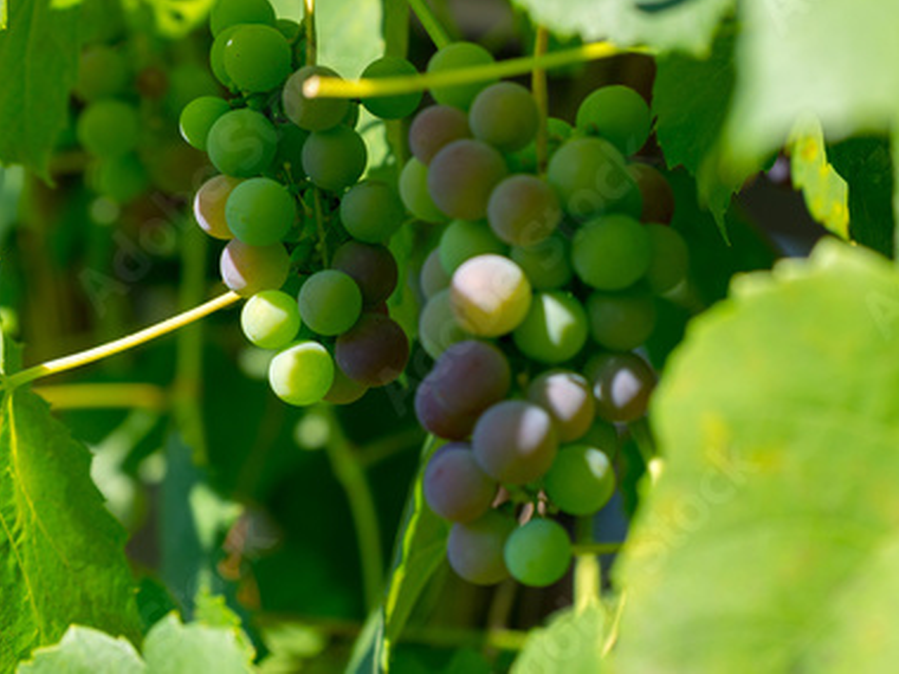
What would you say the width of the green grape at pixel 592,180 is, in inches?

0.5 inches.

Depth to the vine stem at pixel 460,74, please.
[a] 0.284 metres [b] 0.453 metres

a

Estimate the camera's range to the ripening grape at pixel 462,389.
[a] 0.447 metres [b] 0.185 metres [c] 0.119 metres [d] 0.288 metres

d

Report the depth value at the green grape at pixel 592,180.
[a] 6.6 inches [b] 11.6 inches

b

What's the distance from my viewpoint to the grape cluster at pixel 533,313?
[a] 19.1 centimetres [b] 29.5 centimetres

b

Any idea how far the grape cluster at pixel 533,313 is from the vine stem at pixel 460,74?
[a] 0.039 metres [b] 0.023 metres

a

